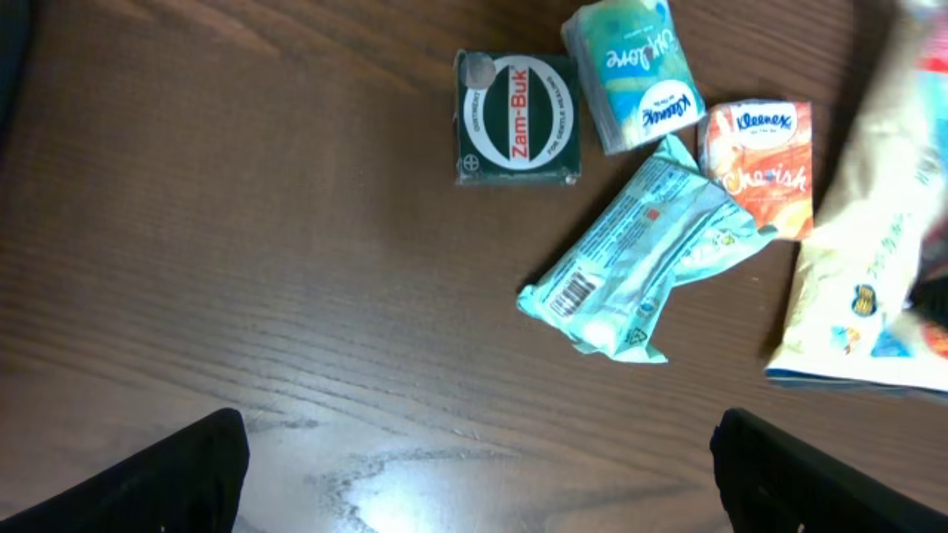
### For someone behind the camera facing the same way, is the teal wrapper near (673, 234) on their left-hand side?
no

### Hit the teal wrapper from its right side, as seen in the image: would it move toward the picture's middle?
yes

